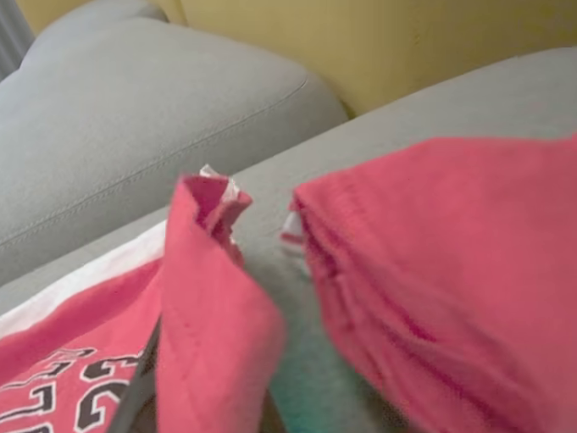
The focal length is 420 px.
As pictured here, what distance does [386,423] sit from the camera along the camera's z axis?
0.122 m

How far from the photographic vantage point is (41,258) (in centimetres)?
39.7

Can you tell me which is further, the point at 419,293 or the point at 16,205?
the point at 16,205

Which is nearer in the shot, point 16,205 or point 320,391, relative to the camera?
point 320,391

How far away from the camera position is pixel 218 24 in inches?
37.64

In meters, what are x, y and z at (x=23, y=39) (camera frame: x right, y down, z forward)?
(-1.847, -1.272, 2.795)

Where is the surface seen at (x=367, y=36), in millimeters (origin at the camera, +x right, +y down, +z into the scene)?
(74, -176, 468)

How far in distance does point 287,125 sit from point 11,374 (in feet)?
1.298

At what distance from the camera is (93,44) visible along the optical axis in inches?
36.73

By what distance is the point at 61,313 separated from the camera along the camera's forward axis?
0.140m

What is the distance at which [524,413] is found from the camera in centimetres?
8.0

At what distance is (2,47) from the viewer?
275.1 cm

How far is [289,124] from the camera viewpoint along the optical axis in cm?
48.1

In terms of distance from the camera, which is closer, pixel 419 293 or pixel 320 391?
pixel 419 293

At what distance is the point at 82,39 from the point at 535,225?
1.193 meters

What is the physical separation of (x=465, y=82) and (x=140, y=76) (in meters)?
0.417

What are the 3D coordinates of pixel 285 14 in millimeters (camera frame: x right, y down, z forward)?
(-9, -265, 606)

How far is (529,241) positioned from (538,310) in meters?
0.019

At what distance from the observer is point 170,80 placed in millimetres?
543

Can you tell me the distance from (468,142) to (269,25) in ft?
1.952

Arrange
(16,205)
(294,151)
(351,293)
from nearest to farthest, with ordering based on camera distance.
(351,293) < (294,151) < (16,205)

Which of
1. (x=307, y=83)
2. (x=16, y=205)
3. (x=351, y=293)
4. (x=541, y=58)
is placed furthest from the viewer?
(x=307, y=83)
